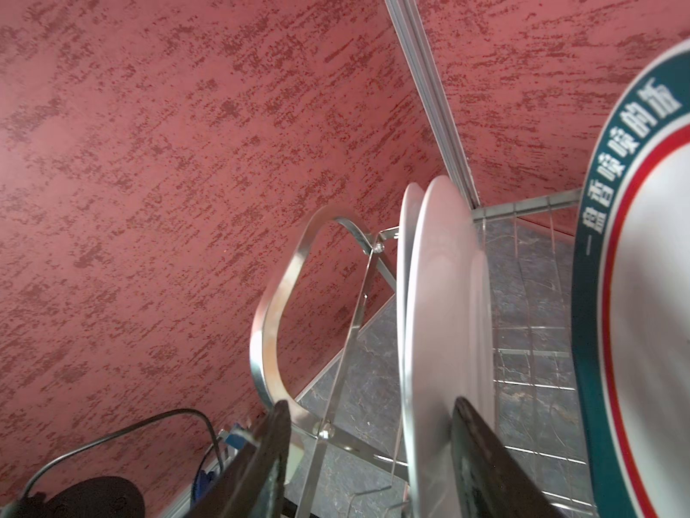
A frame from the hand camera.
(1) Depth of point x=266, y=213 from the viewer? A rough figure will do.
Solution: ~53 centimeters.
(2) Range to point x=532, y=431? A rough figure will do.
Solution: ~39 centimeters.
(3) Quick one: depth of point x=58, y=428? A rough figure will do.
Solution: ~51 centimeters.
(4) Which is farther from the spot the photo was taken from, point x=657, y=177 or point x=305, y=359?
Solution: Point x=305, y=359.
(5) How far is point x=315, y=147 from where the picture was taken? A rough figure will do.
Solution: ~52 centimeters.
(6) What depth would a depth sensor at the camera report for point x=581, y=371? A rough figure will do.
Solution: ~18 centimeters.
